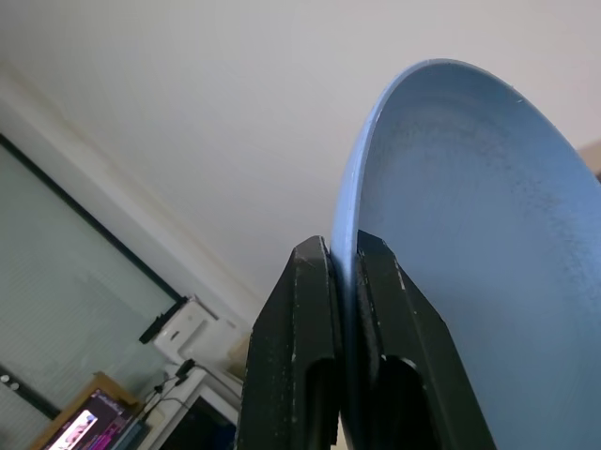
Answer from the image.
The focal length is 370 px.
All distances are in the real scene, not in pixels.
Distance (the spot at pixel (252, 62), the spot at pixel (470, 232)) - 76 cm.
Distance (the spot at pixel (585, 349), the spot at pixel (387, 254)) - 15 cm.
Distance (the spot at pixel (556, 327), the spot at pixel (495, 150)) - 9 cm.
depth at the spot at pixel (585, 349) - 17 cm.
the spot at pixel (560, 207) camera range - 19 cm.
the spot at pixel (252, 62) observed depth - 80 cm.
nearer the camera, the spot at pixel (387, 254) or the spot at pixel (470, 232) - The spot at pixel (387, 254).
